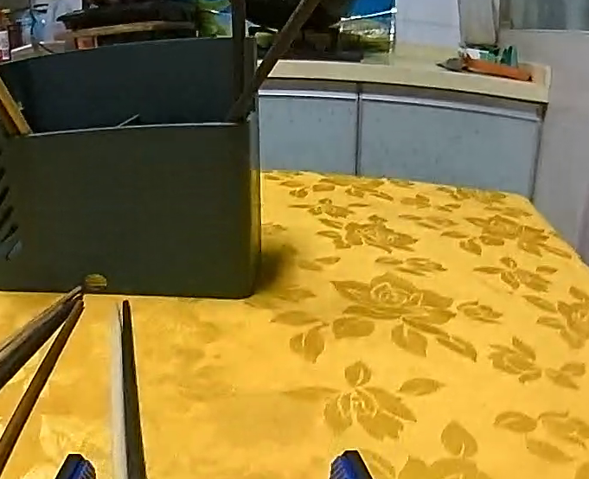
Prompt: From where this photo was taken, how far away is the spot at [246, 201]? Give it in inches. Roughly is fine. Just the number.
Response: 13

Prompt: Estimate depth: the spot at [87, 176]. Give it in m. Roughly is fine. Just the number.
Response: 0.31

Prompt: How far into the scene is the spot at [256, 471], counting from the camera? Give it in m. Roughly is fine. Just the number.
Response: 0.20

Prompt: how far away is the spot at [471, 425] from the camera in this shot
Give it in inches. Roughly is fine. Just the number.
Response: 9

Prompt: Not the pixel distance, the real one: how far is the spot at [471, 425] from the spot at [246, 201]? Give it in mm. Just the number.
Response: 179

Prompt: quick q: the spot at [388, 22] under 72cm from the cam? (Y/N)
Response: N

